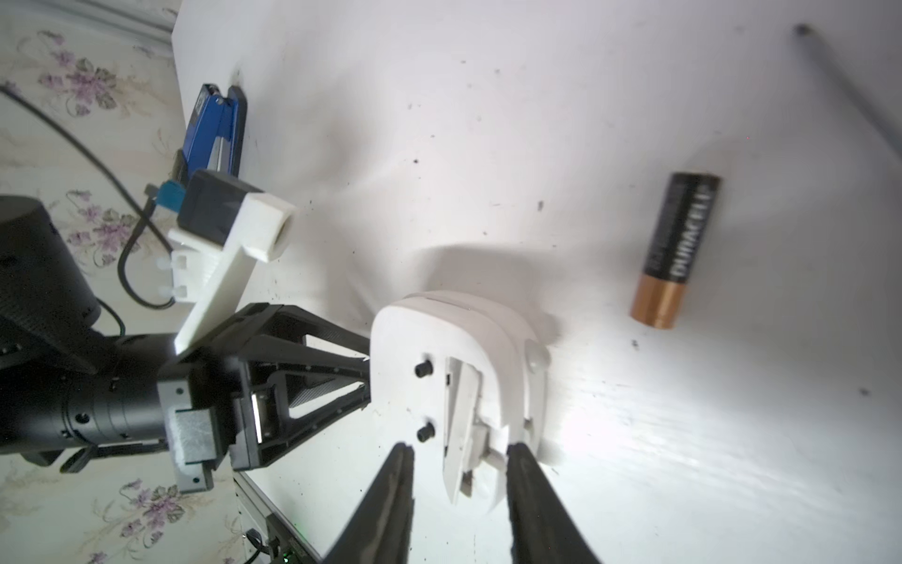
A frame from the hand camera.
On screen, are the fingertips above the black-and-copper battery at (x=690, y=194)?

No.

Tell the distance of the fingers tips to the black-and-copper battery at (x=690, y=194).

Close to 10.3 cm.

